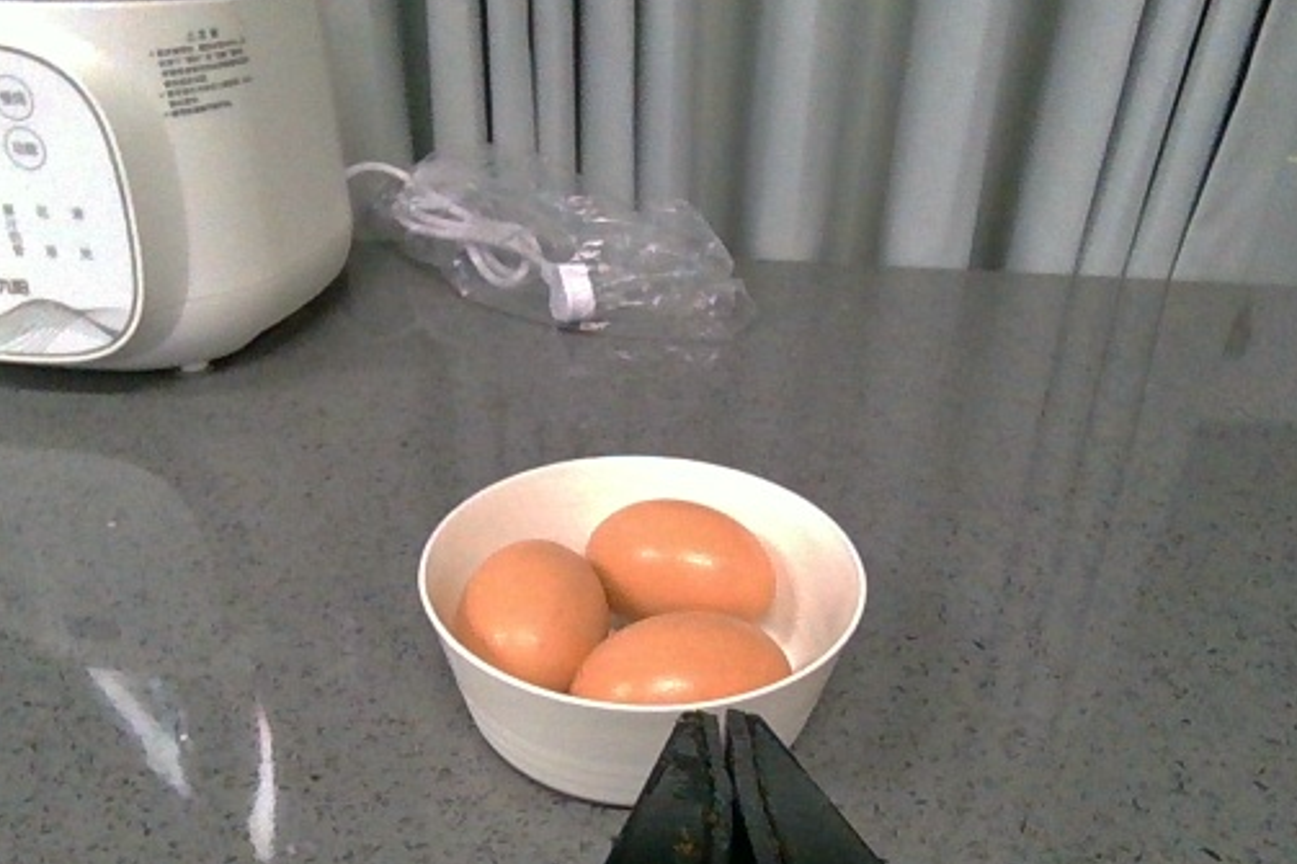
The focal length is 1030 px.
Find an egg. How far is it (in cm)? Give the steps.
Position in the image: (676, 656)
Edge pixels: (589, 657), (785, 657)
Span in the image = 785 - 589 = 196 px
Real span ≈ 4.9 cm
Depth = focal length · real span / span in the image = 1030 · 4.9 / 196 = 25.8 cm
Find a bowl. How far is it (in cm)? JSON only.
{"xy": [586, 746], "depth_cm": 23.8}
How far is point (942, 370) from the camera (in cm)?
52.2
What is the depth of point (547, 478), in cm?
31.6
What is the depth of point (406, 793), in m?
0.264
